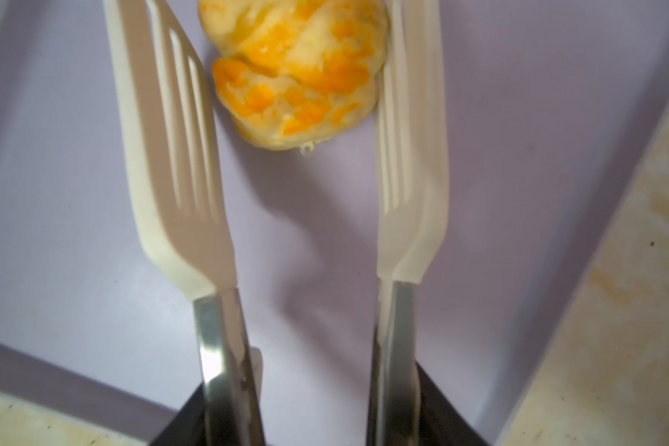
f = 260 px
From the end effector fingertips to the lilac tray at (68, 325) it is 4 inches.
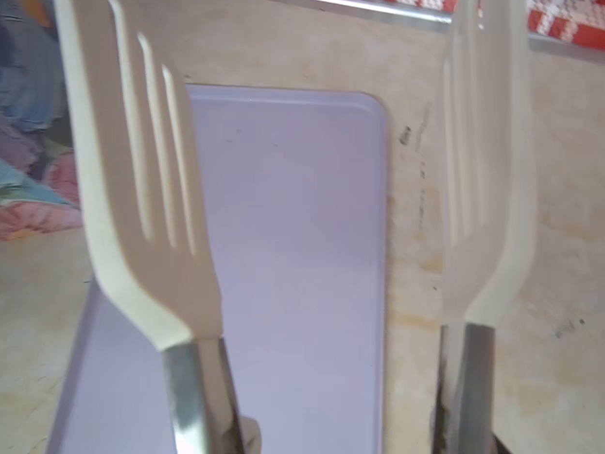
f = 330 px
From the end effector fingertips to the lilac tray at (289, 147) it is 12 inches.
